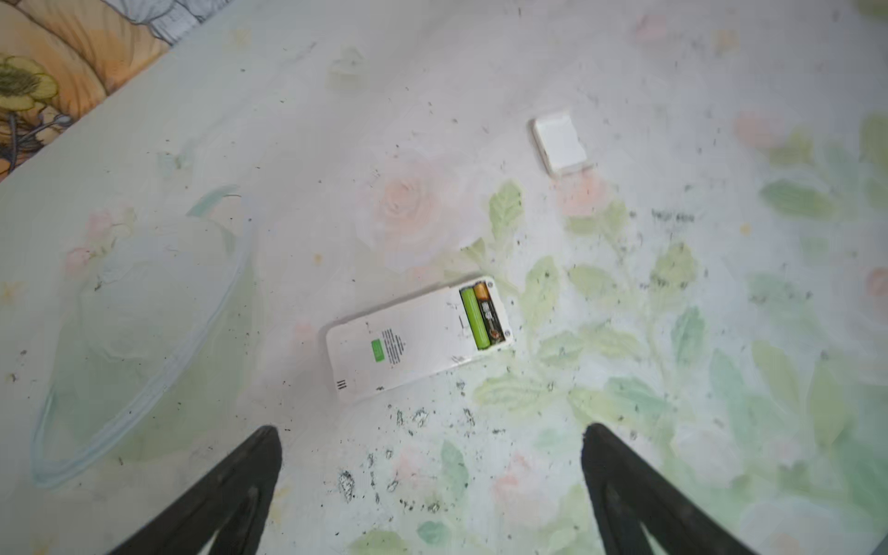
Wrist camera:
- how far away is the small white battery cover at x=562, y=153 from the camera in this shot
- 269 mm
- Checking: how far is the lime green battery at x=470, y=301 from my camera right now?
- 239 mm
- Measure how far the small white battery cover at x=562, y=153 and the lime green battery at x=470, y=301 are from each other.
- 147 mm
